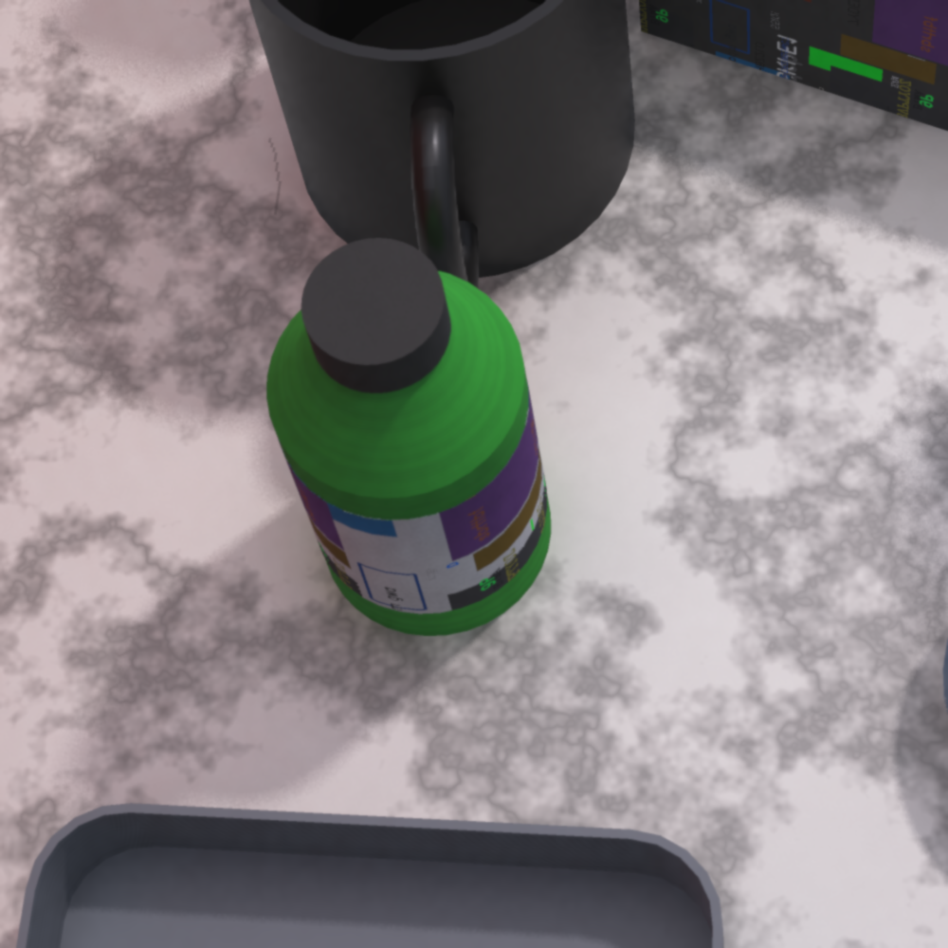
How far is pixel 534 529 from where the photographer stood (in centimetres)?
59.7

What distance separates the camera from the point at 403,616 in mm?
605

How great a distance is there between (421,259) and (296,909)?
161mm

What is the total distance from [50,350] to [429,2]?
5.58 inches

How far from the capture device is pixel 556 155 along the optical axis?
619 mm

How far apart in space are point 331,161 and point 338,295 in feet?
0.357

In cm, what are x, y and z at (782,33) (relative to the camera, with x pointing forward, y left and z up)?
(65.4, -8.0, 11.4)

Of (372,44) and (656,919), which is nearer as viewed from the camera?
(656,919)

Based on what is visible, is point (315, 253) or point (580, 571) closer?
point (580, 571)

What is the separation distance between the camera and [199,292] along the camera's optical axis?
663 millimetres

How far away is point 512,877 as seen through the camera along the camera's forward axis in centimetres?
58.4

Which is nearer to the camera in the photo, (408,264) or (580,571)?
(408,264)

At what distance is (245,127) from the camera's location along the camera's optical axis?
0.683 m

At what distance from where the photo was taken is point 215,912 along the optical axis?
58.7 cm

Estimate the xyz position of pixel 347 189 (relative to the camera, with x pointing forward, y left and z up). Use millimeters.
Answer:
(632, 32, 72)

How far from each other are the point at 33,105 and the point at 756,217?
0.202m

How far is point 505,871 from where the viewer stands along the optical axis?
58.4 cm
